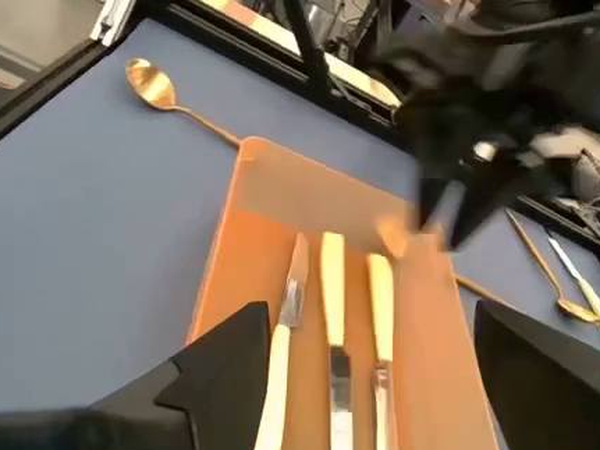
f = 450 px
What's the planar correction from the current tool axis to the gold spoon at column 148, row 78? Measure in cm. Reply in plain English.
Approximately 17.6 centimetres left and 5.9 centimetres up.

From where this photo was taken, how far away is the gold spoon at column 148, row 78? Measure in cm. Reply in plain English.
Approximately 41.8 centimetres.

